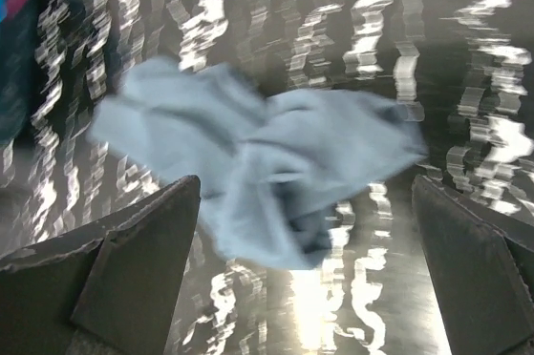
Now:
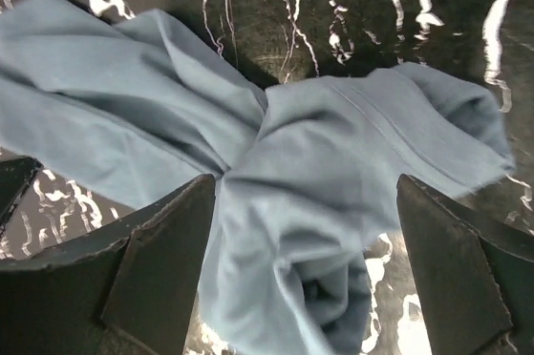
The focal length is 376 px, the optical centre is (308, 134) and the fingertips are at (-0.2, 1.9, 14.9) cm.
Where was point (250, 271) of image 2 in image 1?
[249, 190]
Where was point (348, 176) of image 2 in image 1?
[316, 141]
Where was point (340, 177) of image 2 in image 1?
[312, 141]
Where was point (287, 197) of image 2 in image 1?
[277, 147]
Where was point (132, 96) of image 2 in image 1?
[197, 108]
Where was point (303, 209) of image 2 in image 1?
[285, 153]
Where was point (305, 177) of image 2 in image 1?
[290, 138]
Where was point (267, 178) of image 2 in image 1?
[267, 139]
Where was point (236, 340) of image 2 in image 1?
[235, 233]
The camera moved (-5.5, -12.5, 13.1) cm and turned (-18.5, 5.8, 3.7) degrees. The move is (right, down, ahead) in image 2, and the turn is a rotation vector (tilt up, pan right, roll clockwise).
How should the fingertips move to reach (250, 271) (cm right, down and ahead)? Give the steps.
Same point in image 1: (249, 190)
Lens distortion: small
With the camera's turn undone = (249, 190) rotated by (18.5, -5.8, -3.7) degrees = (209, 72)
Parallax in y = 72 - 271 = -199 px
Pixels from centre = 72 - 134 = -62 px
Depth = (focal length × move down - pixels from centre × move ahead) / parallax = (376 × (-12.5) - (-62) × 13.1) / (-199) = (-4700 - (-812.2)) / (-199) = -3887.8 / (-199) = 19.5 cm
Right of the camera = (x - centre x) × depth / focal length = (250 - 308) × 19.5 / 376 = -3.0 cm
Down from the camera = (y - centre y) × depth / focal length = (271 - 134) × 19.5 / 376 = 7.1 cm
Offset = (right, down, depth) - fingertips = (-3.0, 7.1, 19.5) - (-0.2, 1.9, 14.9) = (-2.8, 5.2, 4.6) cm
Between the fingers? no
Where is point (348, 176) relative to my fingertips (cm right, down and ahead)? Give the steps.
Same point in image 1: (316, 141)
Lens distortion: small
With the camera's turn undone = (316, 141) rotated by (18.5, -5.8, -3.7) degrees = (273, 16)
Parallax in y = 16 - 176 = -160 px
Pixels from centre = 16 - 134 = -118 px
Depth = (focal length × move down - pixels from centre × move ahead) / parallax = (376 × (-12.5) - (-118) × 13.1) / (-160) = (-4700 - (-1545.8)) / (-160) = -3154.2 / (-160) = 19.7 cm
Right of the camera = (x - centre x) × depth / focal length = (348 - 308) × 19.7 / 376 = 2.1 cm
Down from the camera = (y - centre y) × depth / focal length = (176 - 134) × 19.7 / 376 = 2.2 cm
Offset = (right, down, depth) - fingertips = (2.1, 2.2, 19.7) - (-0.2, 1.9, 14.9) = (2.3, 0.3, 4.8) cm
Between the fingers? no
